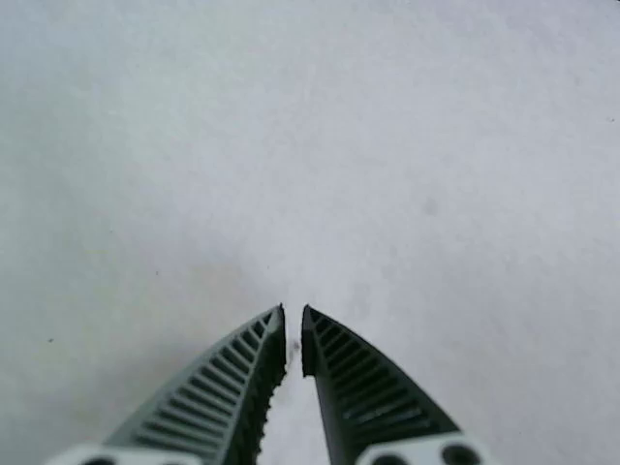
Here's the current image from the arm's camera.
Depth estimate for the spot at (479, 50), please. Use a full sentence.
The spot at (479, 50) is at a depth of 249 mm.
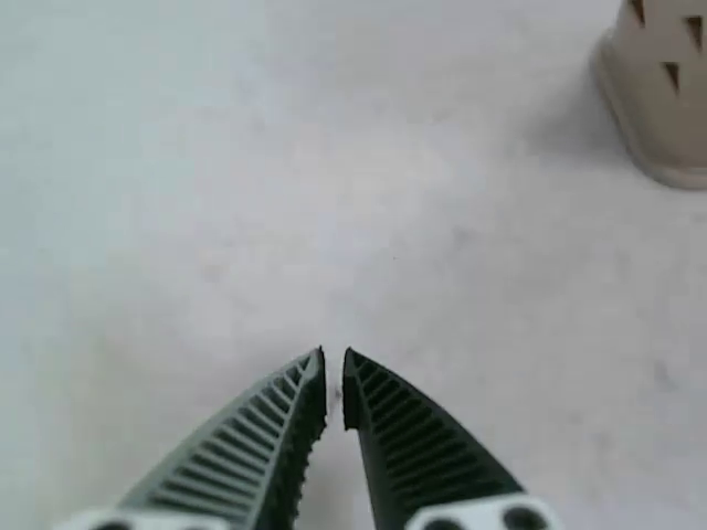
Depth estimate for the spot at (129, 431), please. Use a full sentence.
The spot at (129, 431) is at a depth of 173 mm.
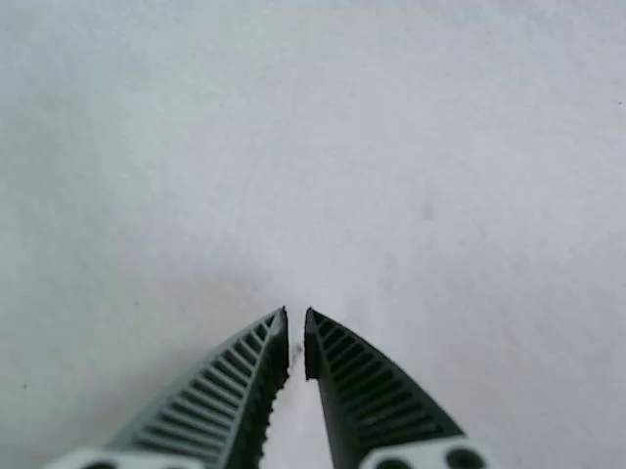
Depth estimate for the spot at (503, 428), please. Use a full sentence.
The spot at (503, 428) is at a depth of 157 mm.
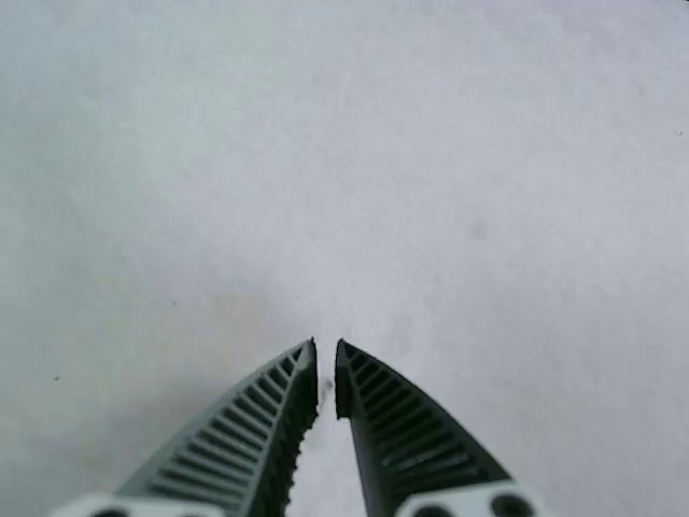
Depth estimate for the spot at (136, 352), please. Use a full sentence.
The spot at (136, 352) is at a depth of 168 mm.
